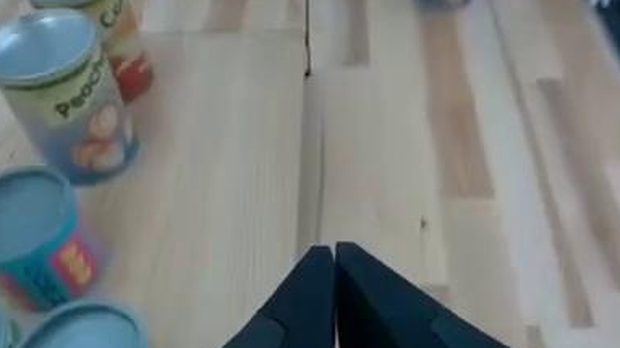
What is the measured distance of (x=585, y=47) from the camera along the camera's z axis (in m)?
0.518

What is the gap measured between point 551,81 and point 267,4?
0.979 ft

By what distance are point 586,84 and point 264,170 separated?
31.4 cm

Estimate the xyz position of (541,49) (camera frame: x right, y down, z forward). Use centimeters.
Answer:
(22.3, -12.0, 51.8)

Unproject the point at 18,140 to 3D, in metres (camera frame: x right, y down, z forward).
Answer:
(-0.257, -0.030, 0.447)

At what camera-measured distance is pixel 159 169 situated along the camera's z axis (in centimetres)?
36.7

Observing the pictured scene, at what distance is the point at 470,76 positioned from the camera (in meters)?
0.493

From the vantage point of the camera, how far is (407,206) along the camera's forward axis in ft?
1.312

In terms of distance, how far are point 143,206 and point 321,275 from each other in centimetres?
28.3

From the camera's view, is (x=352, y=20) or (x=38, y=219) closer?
(x=38, y=219)

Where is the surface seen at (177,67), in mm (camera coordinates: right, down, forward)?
(-113, -90, 439)

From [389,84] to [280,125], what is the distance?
0.465ft

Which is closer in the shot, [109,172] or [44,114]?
[44,114]

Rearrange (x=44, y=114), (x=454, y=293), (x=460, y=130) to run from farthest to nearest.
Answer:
(x=460, y=130) > (x=454, y=293) > (x=44, y=114)

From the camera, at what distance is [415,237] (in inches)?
15.07

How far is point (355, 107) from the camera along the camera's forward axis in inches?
18.44

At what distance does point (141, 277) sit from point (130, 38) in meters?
0.179

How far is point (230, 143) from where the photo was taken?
0.383m

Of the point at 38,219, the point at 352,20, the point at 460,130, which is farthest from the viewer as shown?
the point at 352,20

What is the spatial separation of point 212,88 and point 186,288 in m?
0.179

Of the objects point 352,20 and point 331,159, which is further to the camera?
point 352,20

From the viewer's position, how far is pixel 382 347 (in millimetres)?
72

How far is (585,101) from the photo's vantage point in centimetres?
47.0
